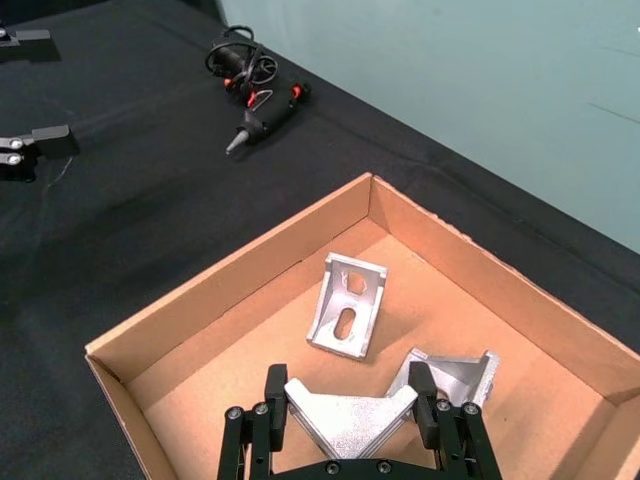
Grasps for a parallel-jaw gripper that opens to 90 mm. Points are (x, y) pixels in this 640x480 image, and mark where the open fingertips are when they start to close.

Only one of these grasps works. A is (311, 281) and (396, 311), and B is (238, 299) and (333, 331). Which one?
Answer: A

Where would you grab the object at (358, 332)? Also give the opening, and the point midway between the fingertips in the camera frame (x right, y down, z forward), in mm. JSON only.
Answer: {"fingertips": [[300, 292], [399, 322]], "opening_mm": 62, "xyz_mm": [17, 40, 235]}

